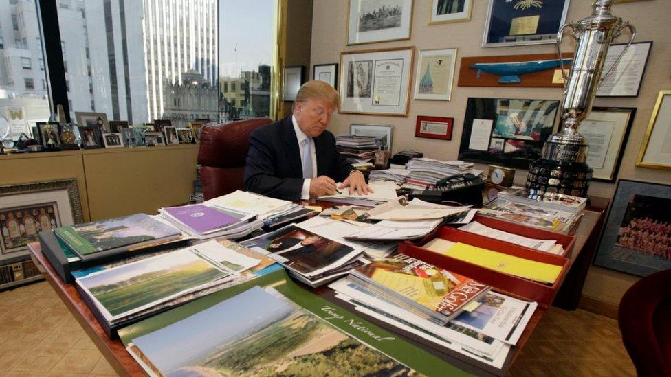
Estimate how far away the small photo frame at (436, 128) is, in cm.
220.7
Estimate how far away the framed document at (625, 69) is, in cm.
164.1
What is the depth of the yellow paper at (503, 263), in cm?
78.9
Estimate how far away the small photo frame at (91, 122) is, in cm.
222.5
